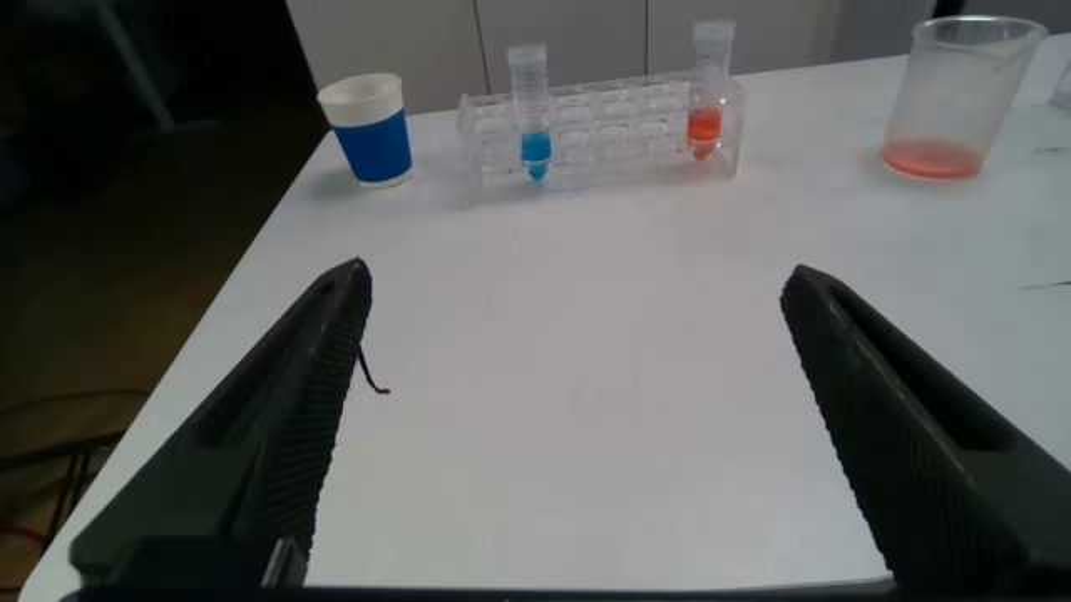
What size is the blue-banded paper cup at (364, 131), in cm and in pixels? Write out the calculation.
True size ≈ 10.9 cm
Opposite edges: (357, 75), (372, 186)
Size in the image = √((372 − 357)² + (186 − 75)²) = 112 px
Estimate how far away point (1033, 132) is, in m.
0.47
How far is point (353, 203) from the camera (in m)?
0.52
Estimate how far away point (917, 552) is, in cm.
7.5
